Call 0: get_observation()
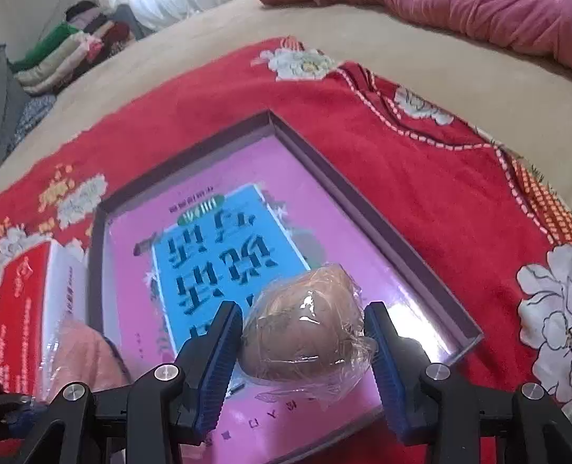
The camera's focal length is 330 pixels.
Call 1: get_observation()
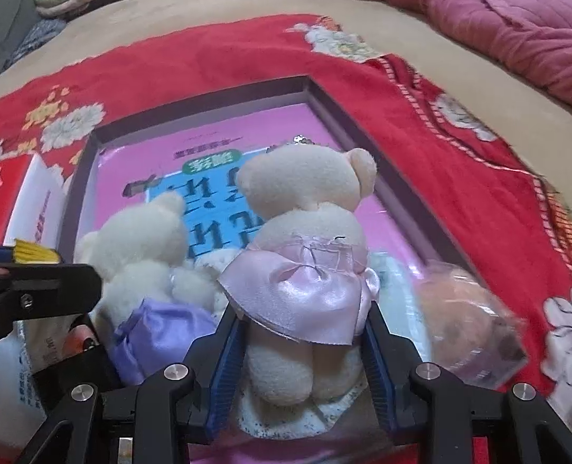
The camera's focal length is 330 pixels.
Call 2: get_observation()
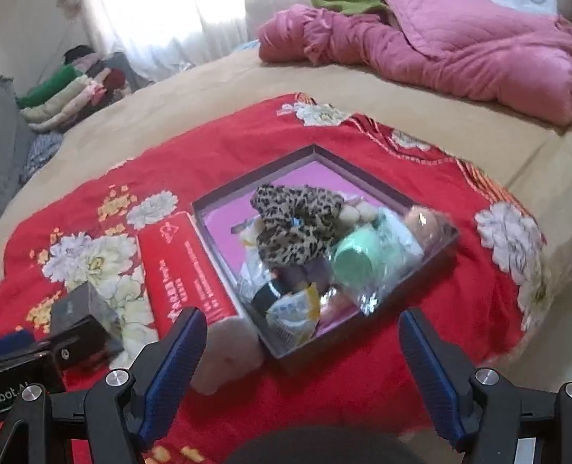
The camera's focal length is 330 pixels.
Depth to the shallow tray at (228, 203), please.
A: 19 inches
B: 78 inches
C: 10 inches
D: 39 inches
A

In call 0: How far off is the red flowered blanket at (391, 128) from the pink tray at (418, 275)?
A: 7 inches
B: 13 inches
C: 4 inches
A

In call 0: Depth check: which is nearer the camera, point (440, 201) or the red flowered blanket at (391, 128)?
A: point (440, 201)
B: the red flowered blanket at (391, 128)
A

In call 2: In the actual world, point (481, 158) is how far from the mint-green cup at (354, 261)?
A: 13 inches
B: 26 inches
A

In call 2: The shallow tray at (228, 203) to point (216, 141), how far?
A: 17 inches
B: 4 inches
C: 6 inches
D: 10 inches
D

